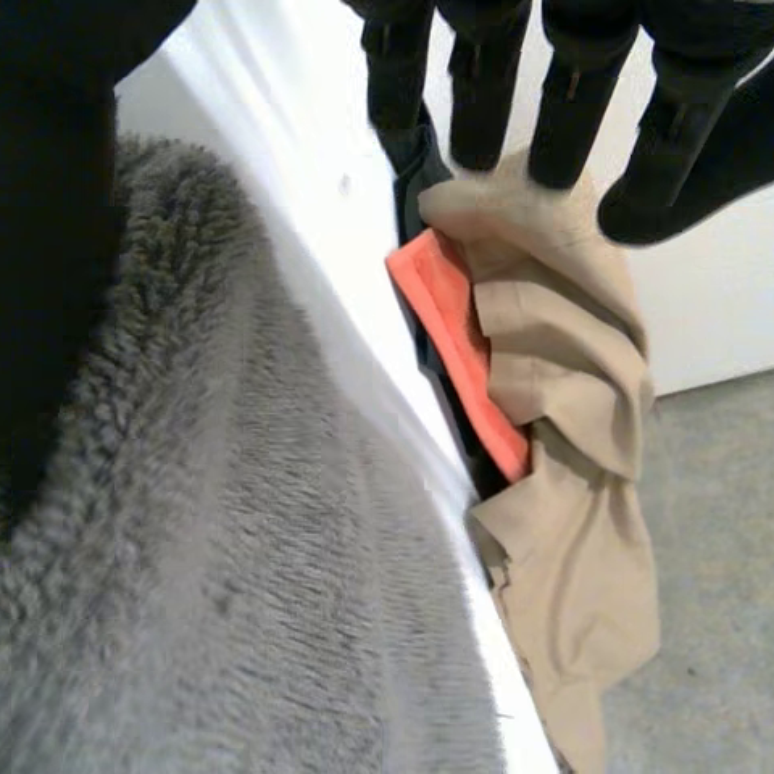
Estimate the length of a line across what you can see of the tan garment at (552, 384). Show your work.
Real size ≈ 41.9 cm
Endpoints: (513, 158), (604, 687)
Size in pixels = sqrt((604 - 513)^2 + (687 - 158)^2) = 537 px
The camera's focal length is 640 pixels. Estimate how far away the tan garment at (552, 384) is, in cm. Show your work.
Distance from the camera = focal length * real size / size in pixels = 640 * 41.9 / 537 = 49.9 cm
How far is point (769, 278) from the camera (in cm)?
74.7
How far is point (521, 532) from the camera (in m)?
0.407
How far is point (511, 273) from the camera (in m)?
0.477
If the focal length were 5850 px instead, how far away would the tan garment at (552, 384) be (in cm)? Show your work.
Distance from the camera = focal length * real size / size in pixels = 5850 * 41.9 / 537 = 456.5 cm
